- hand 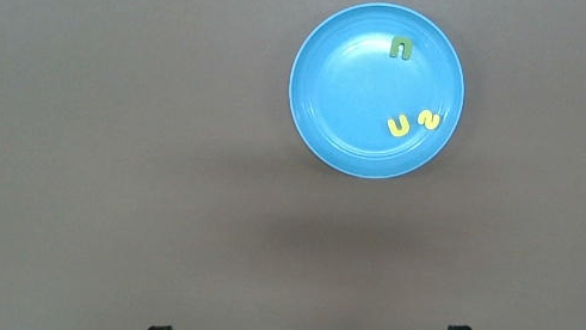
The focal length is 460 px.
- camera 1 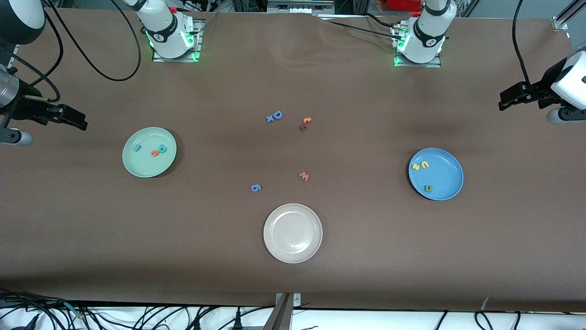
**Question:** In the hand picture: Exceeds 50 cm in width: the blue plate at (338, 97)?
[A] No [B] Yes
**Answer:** A

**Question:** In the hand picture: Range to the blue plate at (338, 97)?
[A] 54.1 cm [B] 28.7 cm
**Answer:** A

